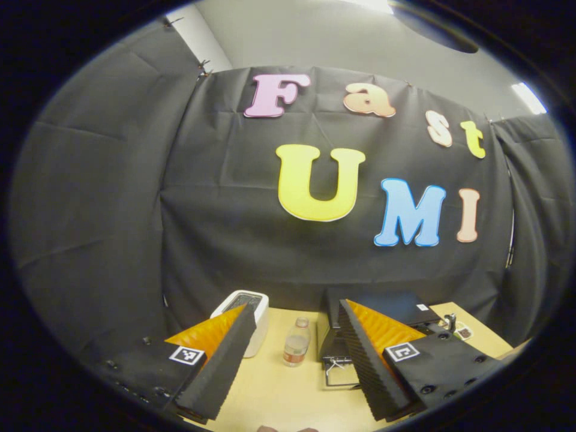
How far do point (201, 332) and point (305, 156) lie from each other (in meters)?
0.74

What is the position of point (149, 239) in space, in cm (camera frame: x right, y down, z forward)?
(-58.2, 10.6, 64.5)

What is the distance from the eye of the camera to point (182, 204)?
2.535 ft

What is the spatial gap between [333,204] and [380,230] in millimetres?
236

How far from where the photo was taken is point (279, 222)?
29.54 inches

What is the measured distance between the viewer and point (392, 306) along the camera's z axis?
1.546 ft

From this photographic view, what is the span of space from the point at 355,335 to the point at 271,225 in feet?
2.21

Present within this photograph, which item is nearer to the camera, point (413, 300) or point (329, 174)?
point (413, 300)

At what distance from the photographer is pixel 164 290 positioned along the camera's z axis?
31.21 inches

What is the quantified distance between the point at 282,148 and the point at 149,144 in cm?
57.7

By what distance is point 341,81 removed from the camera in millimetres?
706

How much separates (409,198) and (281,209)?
55.7 cm

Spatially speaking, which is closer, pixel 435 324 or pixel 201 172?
pixel 435 324

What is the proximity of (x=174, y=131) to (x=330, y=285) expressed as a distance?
42.32 inches

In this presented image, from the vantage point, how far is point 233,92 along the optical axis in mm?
738

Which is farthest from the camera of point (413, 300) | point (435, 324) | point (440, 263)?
point (440, 263)

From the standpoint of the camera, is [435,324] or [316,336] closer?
[435,324]

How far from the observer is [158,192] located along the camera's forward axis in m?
0.73

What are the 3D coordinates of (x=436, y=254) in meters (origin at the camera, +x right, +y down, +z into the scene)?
(0.719, 0.206, 0.709)

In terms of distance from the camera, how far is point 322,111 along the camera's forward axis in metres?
0.72

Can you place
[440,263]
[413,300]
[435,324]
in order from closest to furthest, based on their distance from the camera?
1. [435,324]
2. [413,300]
3. [440,263]

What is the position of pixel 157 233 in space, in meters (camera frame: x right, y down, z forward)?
(-0.570, 0.081, 0.696)

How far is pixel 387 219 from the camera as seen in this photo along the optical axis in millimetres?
725
